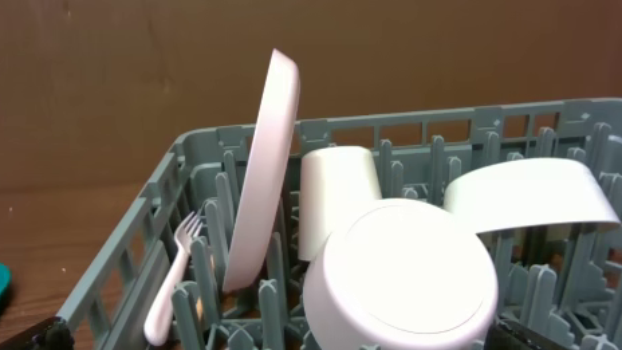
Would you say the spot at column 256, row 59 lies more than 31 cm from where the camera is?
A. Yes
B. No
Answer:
A
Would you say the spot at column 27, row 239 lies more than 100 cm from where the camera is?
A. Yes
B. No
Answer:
B
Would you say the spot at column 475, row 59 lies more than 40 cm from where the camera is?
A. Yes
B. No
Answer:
A
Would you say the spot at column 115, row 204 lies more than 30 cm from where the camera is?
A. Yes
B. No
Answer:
A
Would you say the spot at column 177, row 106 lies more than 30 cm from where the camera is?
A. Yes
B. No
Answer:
A
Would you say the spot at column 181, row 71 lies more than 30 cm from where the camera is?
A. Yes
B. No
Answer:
A
